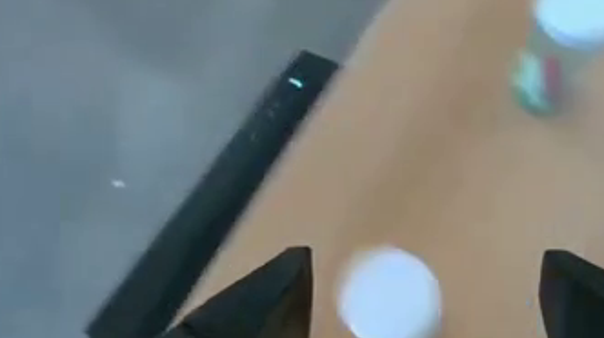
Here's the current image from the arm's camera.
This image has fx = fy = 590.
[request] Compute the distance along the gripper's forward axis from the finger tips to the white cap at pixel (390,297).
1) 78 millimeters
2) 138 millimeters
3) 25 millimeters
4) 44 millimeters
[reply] 1)
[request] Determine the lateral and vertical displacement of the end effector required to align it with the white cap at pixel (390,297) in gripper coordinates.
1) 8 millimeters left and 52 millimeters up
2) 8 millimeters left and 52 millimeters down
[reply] 2)
